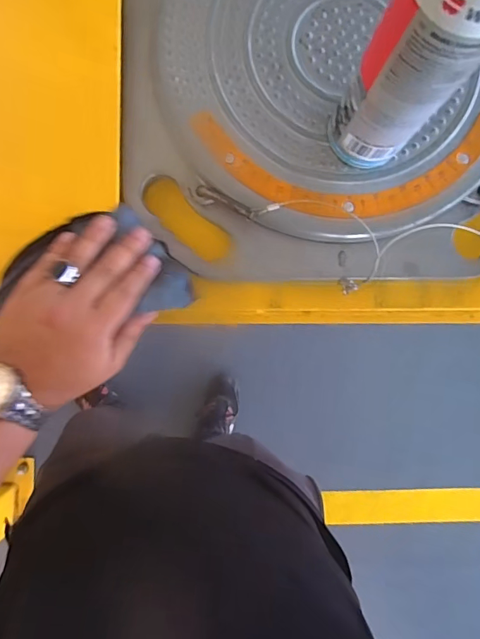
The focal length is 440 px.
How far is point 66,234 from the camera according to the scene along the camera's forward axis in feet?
1.167

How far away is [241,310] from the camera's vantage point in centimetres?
42.9

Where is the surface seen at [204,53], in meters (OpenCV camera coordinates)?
(-0.032, -0.231, 0.379)

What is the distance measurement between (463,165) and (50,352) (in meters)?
0.381

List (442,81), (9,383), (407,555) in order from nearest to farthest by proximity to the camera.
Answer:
1. (442,81)
2. (9,383)
3. (407,555)

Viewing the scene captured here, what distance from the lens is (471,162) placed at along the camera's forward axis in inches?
15.42

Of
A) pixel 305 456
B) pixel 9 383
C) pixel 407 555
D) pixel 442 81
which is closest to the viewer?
pixel 442 81

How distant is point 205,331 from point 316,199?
111.5 cm

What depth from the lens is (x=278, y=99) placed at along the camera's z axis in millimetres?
384

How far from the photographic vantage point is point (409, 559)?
4.564 feet

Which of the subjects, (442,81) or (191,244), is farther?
(191,244)

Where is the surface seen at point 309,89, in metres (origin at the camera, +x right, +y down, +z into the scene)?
(0.060, -0.202, 0.385)

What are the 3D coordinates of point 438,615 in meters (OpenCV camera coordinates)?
(0.596, 0.896, 1.354)

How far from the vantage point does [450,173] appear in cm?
38.9

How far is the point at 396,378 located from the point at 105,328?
1.310m

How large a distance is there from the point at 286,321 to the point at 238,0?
29.0 cm

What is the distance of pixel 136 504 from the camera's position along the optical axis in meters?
0.481

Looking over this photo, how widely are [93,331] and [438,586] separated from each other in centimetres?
145.5

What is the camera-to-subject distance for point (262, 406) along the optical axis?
62.59 inches

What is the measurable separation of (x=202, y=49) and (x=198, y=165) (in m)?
0.100

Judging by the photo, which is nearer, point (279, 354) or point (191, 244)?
point (191, 244)

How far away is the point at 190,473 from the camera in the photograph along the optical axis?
502 mm

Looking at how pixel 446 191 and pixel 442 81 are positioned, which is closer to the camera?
pixel 442 81
